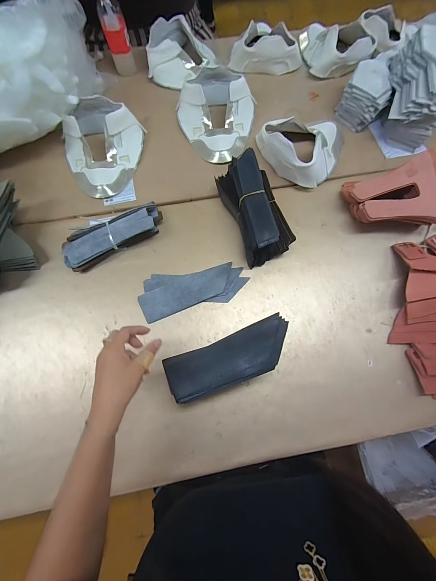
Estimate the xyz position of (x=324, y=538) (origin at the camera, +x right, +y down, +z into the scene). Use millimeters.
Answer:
(150, 350, 356)

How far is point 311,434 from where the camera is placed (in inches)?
16.91

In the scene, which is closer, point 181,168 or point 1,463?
point 1,463

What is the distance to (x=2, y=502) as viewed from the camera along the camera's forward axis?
0.386 m

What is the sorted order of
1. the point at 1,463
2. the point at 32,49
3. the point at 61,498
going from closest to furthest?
the point at 61,498 → the point at 1,463 → the point at 32,49

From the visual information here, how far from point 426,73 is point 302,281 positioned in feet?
1.603

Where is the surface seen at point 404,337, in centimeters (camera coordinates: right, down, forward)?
(34.8, 8.9, 47.0)

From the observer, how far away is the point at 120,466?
0.399 metres

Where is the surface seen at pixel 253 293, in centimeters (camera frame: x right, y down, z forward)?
(7.1, 0.6, 50.5)

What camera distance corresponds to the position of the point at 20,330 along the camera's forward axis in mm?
475

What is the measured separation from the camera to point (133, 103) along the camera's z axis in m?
0.649

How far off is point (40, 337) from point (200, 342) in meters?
0.301

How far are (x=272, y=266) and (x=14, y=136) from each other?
1.934ft

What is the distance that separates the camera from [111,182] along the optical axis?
56.1cm

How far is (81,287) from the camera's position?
503 millimetres

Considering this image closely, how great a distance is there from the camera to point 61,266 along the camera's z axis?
518 mm

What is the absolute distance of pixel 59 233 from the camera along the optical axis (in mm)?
541

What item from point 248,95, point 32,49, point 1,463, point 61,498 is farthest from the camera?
point 248,95

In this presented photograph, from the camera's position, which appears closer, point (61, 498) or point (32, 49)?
point (61, 498)

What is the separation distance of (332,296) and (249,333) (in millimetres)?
214

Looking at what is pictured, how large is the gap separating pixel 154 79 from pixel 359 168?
56.1cm

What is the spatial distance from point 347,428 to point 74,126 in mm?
801

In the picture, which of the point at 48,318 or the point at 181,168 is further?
the point at 181,168
